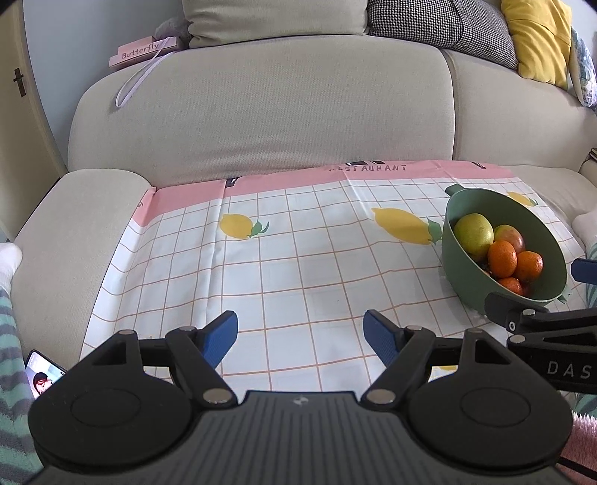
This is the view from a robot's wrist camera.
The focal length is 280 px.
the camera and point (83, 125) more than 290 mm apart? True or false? true
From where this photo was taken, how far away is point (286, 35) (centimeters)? 49.6 cm, roughly.
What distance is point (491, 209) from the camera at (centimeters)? Approximately 35.1 cm.
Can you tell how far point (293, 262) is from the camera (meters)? Point (293, 262) sits about 0.369 m away.
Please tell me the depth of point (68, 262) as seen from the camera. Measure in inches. Estimated at 13.6 in.
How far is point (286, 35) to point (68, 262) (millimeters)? Roughly 636 mm in a straight line.
